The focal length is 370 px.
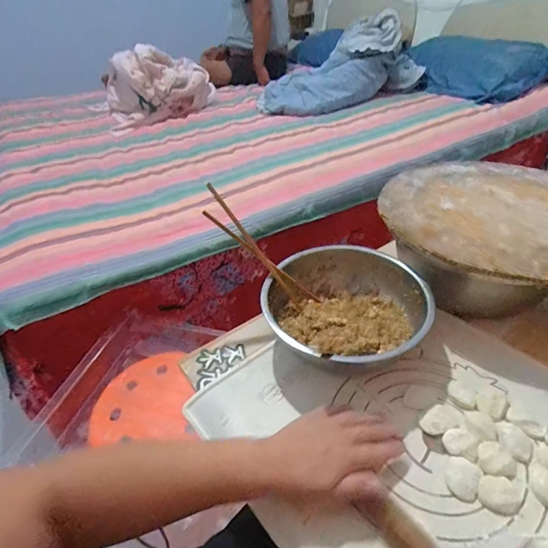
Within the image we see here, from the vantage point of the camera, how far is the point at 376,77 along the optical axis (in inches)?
62.79

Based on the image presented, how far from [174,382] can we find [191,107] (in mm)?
1257

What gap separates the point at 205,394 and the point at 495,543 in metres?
0.349

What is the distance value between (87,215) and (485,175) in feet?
2.930

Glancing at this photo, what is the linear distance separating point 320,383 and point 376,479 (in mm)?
150

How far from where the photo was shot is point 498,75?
59.94 inches

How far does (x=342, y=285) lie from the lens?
24.55 inches

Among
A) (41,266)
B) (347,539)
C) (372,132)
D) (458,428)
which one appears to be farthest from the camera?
(372,132)

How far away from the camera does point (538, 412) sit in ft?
1.464

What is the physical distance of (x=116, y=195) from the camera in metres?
1.050

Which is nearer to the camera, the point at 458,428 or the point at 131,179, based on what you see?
the point at 458,428

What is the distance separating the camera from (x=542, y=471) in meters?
0.393

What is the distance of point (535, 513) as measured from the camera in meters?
0.369

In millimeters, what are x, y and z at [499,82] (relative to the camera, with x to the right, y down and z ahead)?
(910, -774, 1507)

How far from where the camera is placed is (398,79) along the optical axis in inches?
65.34

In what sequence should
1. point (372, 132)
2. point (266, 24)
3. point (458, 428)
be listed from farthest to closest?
point (266, 24) → point (372, 132) → point (458, 428)

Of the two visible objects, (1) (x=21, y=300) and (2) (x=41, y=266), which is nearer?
(1) (x=21, y=300)

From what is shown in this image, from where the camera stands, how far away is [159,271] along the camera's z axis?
0.869 m

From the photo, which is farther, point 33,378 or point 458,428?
point 33,378

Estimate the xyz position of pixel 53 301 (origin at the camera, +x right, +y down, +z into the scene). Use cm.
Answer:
(-45.0, 5.6, 76.1)

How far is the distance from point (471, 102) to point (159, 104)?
49.02 inches

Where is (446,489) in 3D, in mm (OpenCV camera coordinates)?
(181, 225, 390)

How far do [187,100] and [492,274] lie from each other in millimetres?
1468
